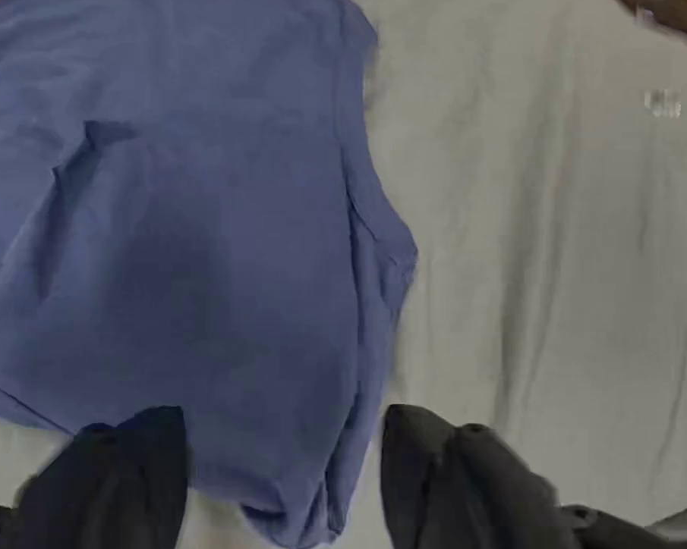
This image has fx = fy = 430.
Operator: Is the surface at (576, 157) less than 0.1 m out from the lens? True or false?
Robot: False.
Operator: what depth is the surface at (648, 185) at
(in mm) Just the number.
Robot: 258
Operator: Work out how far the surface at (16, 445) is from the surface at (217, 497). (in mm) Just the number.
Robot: 105
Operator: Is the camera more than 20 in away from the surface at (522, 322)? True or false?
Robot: False.
